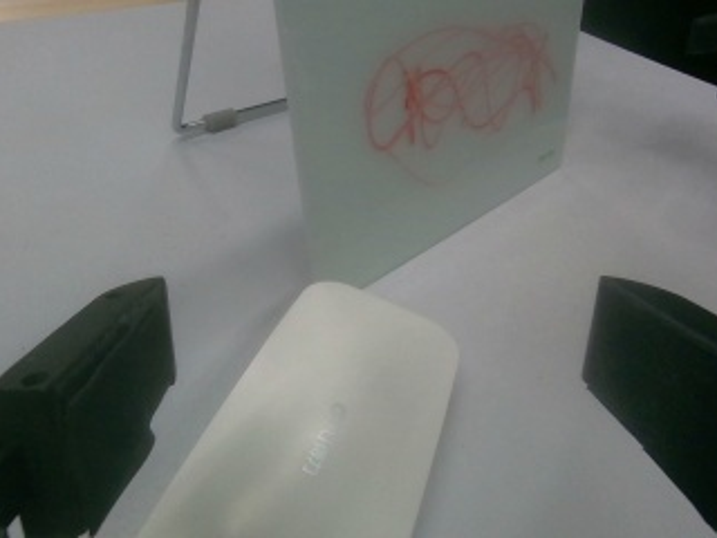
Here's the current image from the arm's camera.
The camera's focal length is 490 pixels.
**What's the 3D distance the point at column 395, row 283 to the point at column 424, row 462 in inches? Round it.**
4 inches

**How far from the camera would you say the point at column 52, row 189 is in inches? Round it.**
9 inches

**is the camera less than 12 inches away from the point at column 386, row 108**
Yes

